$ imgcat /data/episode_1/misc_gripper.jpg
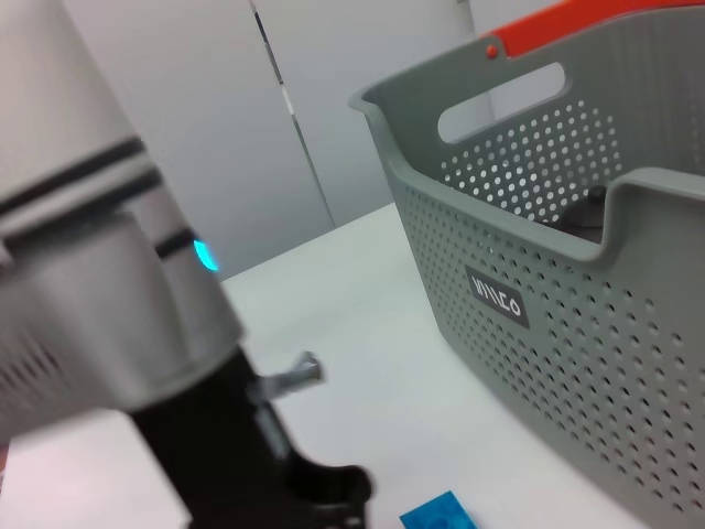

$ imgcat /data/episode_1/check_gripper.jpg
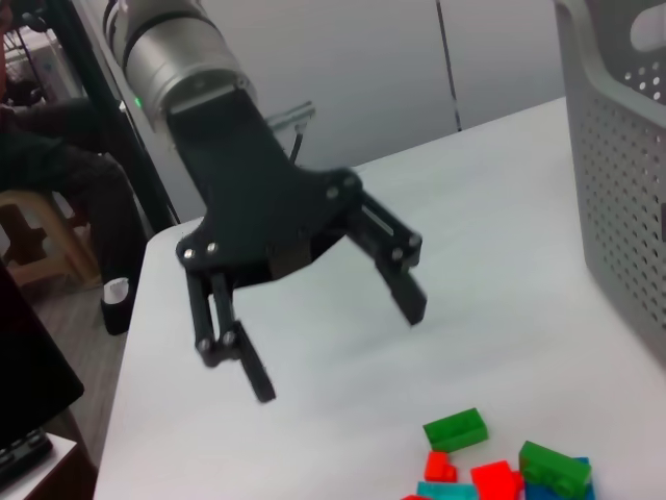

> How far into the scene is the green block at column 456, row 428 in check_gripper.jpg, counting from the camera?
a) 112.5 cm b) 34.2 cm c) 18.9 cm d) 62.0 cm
b) 34.2 cm
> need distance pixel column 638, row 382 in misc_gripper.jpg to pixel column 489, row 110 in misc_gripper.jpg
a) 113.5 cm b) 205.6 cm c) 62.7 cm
c) 62.7 cm
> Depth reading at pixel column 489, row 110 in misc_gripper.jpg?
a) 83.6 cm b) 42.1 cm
a) 83.6 cm
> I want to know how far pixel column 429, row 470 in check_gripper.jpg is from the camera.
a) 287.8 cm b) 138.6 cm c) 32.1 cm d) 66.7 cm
c) 32.1 cm
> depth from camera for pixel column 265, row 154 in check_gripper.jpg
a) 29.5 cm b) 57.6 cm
a) 29.5 cm
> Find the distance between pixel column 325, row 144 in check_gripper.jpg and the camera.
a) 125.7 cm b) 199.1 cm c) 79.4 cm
c) 79.4 cm
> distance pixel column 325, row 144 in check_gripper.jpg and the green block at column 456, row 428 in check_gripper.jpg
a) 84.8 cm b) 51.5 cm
b) 51.5 cm
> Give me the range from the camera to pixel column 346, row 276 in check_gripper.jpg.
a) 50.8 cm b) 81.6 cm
a) 50.8 cm
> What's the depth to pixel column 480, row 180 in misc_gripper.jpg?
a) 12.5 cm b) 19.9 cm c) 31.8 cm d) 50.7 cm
d) 50.7 cm
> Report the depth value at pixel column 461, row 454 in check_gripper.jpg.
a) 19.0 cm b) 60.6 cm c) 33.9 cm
c) 33.9 cm
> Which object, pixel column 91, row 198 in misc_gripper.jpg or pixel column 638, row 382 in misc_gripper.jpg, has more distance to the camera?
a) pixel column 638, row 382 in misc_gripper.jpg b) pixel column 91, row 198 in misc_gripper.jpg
a) pixel column 638, row 382 in misc_gripper.jpg
